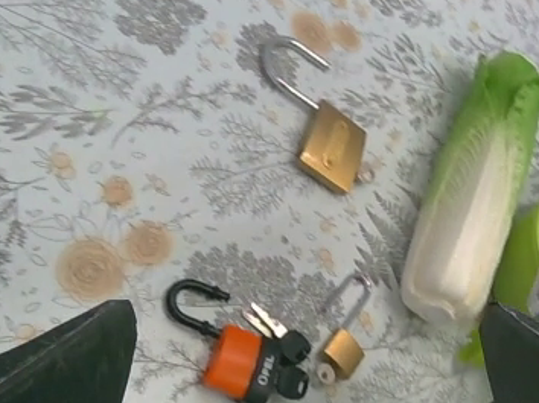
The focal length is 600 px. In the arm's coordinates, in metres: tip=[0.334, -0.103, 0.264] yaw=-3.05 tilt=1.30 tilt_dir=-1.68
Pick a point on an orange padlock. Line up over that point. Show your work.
Orange padlock: pixel (238, 364)
Where the gripper would land: (62, 398)
Error right in the picture: about 0.098 m
Error up in the picture: about 0.026 m
Picture right, in the arm's axes = (cos(yaw), sin(yaw)) = (cos(-3.05), sin(-3.05)) = (-0.996, -0.091)
Picture up, in the arm's axes = (-sin(yaw), cos(yaw)) = (0.091, -0.996)
Move = error right * picture right + error up * picture up = 0.098 * (-0.996, -0.091) + 0.026 * (0.091, -0.996) = (-0.095, -0.035) m
Goal = tip + move = (0.334, -0.103) + (-0.095, -0.035) = (0.239, -0.138) m
Length of the move = sqrt((-0.095)^2 + (-0.035)^2) = 0.101 m
Lined up to begin with (within 0.02 m)? 0.101 >= 0.02, so no
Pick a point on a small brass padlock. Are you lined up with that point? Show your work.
Small brass padlock: pixel (343, 353)
Where the gripper would land: (62, 398)
Error right in the picture: about 0.188 m
Error up in the picture: about 0.044 m
Picture right, in the arm's axes = (cos(yaw), sin(yaw)) = (cos(-3.05), sin(-3.05)) = (-0.996, -0.091)
Picture up, in the arm's axes = (-sin(yaw), cos(yaw)) = (0.091, -0.996)
Move = error right * picture right + error up * picture up = 0.188 * (-0.996, -0.091) + 0.044 * (0.091, -0.996) = (-0.183, -0.061) m
Goal = tip + move = (0.334, -0.103) + (-0.183, -0.061) = (0.151, -0.164) m
Length of the move = sqrt((-0.183)^2 + (-0.061)^2) = 0.193 m
Lined up (within 0.02 m)? 0.193 >= 0.02, so no
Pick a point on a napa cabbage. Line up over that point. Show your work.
Napa cabbage: pixel (471, 201)
Where the gripper would land: (62, 398)
Error right in the picture: about 0.273 m
Error up in the picture: about 0.167 m
Picture right, in the arm's axes = (cos(yaw), sin(yaw)) = (cos(-3.05), sin(-3.05)) = (-0.996, -0.091)
Picture up, in the arm's axes = (-sin(yaw), cos(yaw)) = (0.091, -0.996)
Move = error right * picture right + error up * picture up = 0.273 * (-0.996, -0.091) + 0.167 * (0.091, -0.996) = (-0.257, -0.191) m
Goal = tip + move = (0.334, -0.103) + (-0.257, -0.191) = (0.077, -0.294) m
Length of the move = sqrt((-0.257)^2 + (-0.191)^2) = 0.320 m
Lined up to begin with (within 0.02 m)? 0.320 >= 0.02, so no
